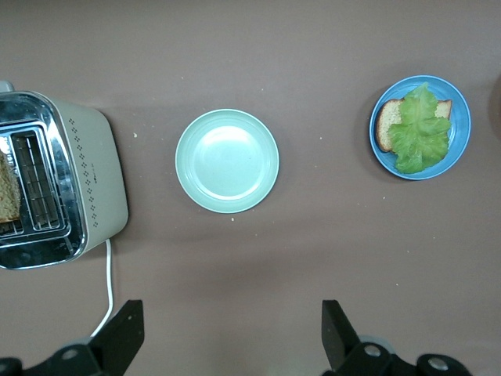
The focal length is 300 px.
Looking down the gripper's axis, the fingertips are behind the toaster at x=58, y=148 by 10.4 inches.
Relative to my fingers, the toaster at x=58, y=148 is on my left.
